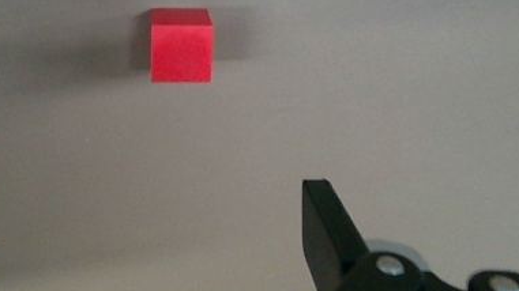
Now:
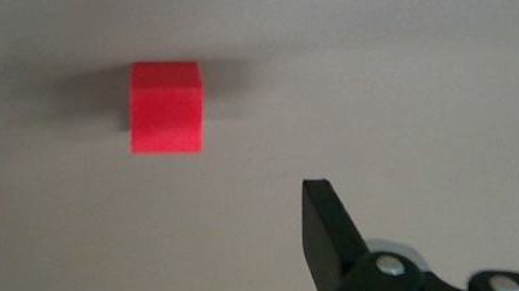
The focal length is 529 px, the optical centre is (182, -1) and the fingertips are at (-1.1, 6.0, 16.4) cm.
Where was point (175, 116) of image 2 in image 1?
[188, 53]
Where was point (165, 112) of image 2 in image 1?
[179, 48]
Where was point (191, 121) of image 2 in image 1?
[203, 58]
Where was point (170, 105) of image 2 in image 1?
[184, 44]
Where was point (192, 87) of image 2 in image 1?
[204, 28]
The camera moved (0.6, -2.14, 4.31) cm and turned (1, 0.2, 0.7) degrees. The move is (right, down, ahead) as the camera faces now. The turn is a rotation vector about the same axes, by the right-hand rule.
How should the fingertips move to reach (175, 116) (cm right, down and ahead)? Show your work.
Same point in image 1: (188, 53)
Lens distortion: small
Without the rotation = (188, 53) rotated by (-1, -0.2, -0.7) degrees = (187, 62)
Disparity in y = 62 - 116 = -54 px
Pixels from centre = 62 - (-1) = 63 px
Depth = (focal length * move down - pixels from centre * move ahead) / disparity = (529 * (-2.14) - 63 * 4.31) / (-54) = (-1132.06 - 271.53) / (-54) = -1403.59 / (-54) = 26.0 cm
Right of the camera = (x - centre x) * depth / focal length = (175 - 182) * 26.0 / 529 = -0.3 cm
Down from the camera = (y - centre y) * depth / focal length = (116 - (-1)) * 26.0 / 529 = 5.8 cm
From the fingertips = (right, down, depth) - fingertips = (-0.3, 5.8, 26.0) - (-1.1, 6.0, 16.4) = (0.8, -0.2, 9.6) cm
Would closing now pinch that exact spot? no
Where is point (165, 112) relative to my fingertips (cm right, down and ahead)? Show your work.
Same point in image 1: (179, 48)
Lens distortion: small
Without the rotation = (179, 48) rotated by (-1, -0.2, -0.7) degrees = (178, 57)
Disparity in y = 57 - 112 = -55 px
Pixels from centre = 57 - (-1) = 58 px
Depth = (focal length * move down - pixels from centre * move ahead) / disparity = (529 * (-2.14) - 58 * 4.31) / (-55) = (-1132.06 - 249.98) / (-55) = -1382.04 / (-55) = 25.1 cm
Right of the camera = (x - centre x) * depth / focal length = (165 - 182) * 25.1 / 529 = -0.8 cm
Down from the camera = (y - centre y) * depth / focal length = (112 - (-1)) * 25.1 / 529 = 5.4 cm
From the fingertips = (right, down, depth) - fingertips = (-0.8, 5.4, 25.1) - (-1.1, 6.0, 16.4) = (0.3, -0.6, 8.7) cm
Would closing now pinch that exact spot? no
